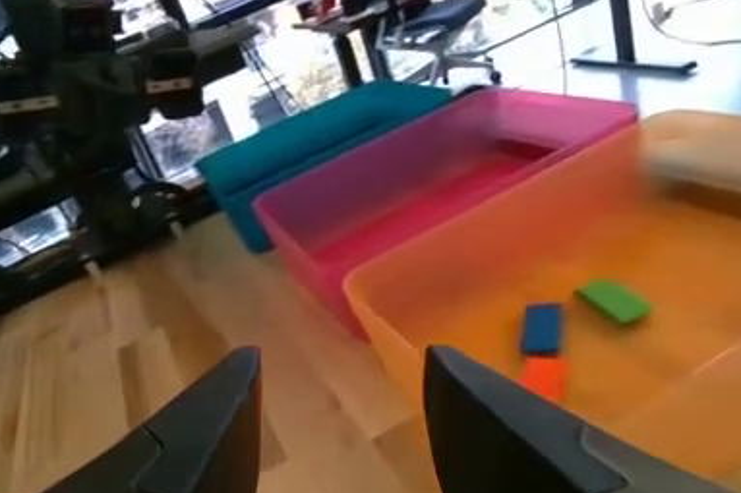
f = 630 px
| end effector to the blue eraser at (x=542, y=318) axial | 9.4 in. |
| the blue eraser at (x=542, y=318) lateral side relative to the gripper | Right. |
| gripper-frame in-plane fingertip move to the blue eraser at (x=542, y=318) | 5.4 in to the right; 4.1 in down. |
